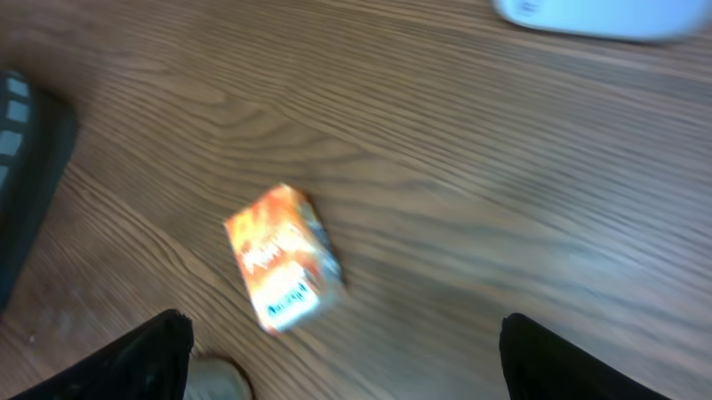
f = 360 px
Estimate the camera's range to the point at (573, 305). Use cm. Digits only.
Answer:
17.3
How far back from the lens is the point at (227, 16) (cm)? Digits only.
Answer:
30.4
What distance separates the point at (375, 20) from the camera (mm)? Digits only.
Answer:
244
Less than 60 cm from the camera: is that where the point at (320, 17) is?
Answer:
Yes
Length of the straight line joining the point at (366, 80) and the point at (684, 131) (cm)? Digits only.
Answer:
17.0
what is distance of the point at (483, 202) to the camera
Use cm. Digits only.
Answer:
19.7
